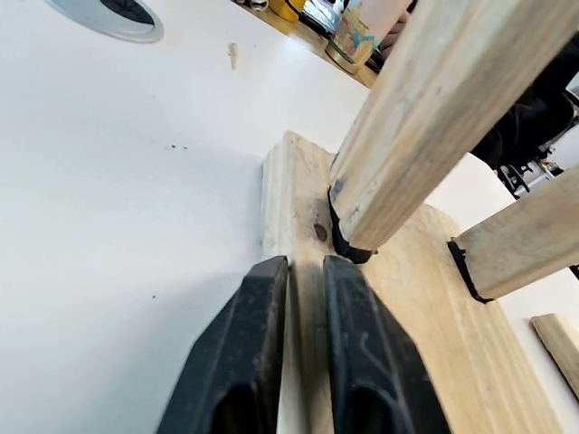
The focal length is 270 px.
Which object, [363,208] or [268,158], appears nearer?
[363,208]

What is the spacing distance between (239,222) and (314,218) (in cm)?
3.4

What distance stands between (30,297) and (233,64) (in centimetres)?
19.1

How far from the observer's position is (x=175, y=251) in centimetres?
10.0

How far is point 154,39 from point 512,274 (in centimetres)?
24.3

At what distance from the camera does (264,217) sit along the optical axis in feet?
0.409

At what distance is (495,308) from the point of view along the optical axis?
0.162 metres

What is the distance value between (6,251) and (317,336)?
9.0 cm

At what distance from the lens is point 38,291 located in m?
0.073

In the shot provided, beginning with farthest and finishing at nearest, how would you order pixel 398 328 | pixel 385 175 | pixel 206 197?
pixel 206 197, pixel 385 175, pixel 398 328

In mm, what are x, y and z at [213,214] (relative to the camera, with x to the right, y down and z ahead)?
(-36, -10, 118)

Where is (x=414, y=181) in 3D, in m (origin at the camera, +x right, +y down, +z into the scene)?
(0.036, -0.018, 0.085)

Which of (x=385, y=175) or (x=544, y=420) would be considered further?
(x=544, y=420)

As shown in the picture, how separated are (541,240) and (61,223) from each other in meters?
0.209

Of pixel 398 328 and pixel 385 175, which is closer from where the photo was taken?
pixel 398 328

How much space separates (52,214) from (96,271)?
23 millimetres

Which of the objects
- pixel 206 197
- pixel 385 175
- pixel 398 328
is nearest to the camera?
pixel 398 328

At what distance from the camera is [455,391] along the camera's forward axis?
0.355 ft

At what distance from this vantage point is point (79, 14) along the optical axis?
138 mm

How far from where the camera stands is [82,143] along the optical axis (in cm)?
10.2

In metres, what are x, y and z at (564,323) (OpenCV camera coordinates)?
(0.220, 0.071, 0.224)

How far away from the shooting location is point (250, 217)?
12.7 cm

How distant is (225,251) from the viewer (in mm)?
111
